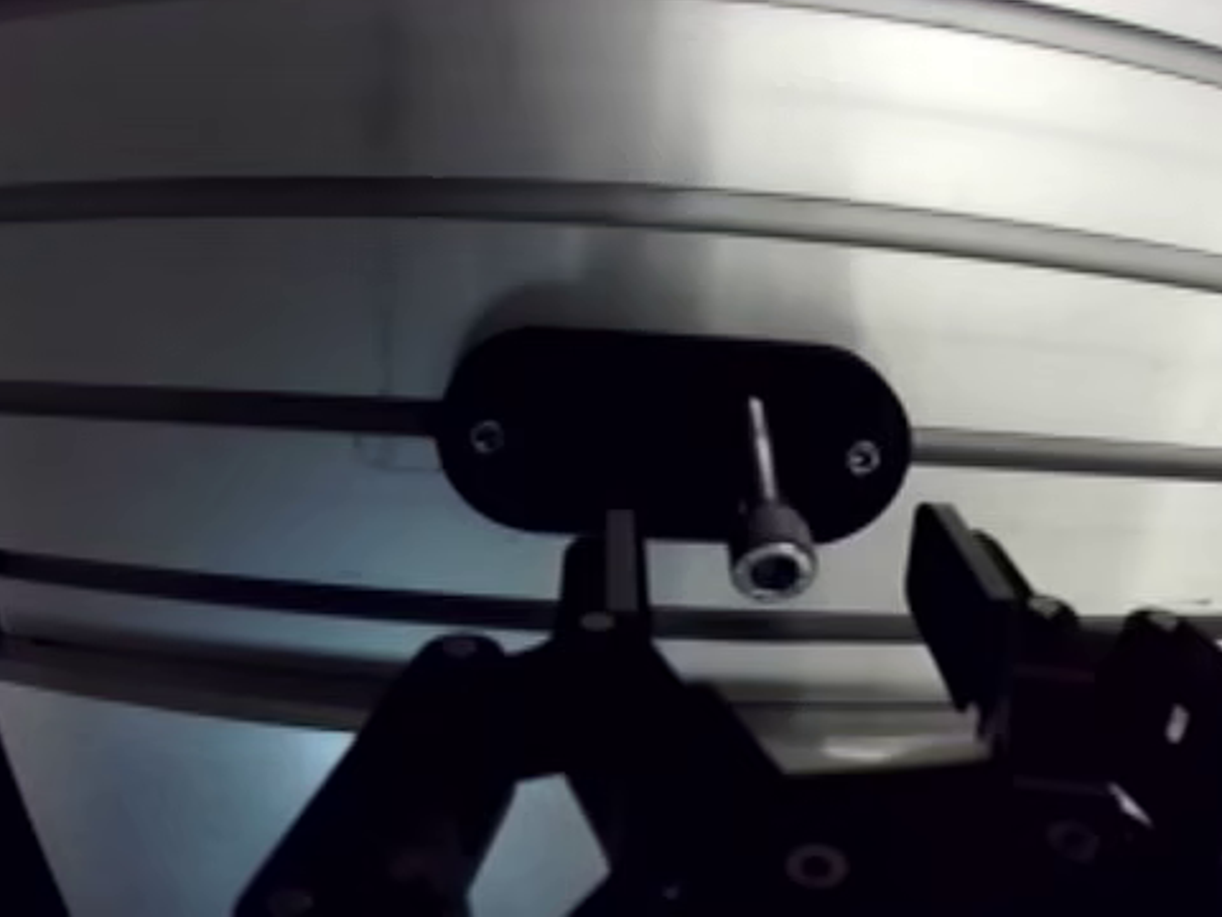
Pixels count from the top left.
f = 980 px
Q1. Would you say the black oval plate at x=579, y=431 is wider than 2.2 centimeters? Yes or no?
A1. Yes.

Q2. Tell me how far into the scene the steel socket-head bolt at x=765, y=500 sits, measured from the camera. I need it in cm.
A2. Around 18.2 centimeters.

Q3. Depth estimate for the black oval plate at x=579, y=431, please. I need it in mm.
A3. Around 206 millimeters.

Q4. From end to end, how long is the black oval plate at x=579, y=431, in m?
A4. Around 0.104 meters.

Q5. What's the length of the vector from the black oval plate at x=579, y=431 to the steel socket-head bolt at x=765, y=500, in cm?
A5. Around 4.5 centimeters.

